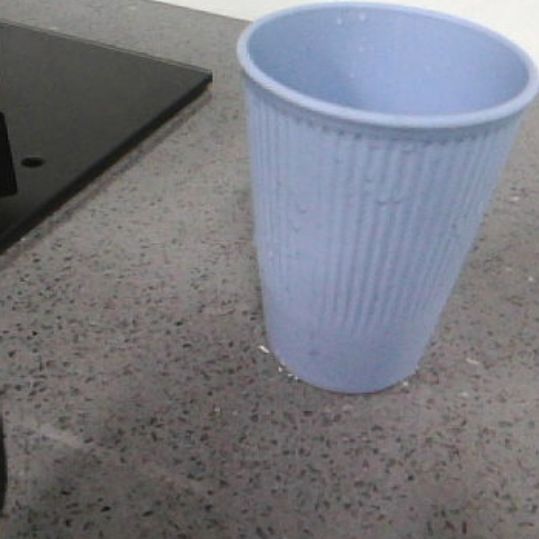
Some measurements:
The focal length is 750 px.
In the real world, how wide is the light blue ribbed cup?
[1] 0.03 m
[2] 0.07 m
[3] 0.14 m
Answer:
[2]
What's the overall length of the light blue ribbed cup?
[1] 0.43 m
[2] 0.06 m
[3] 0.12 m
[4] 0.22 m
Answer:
[3]
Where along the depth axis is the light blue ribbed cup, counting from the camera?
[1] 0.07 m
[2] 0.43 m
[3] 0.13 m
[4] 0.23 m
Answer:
[4]
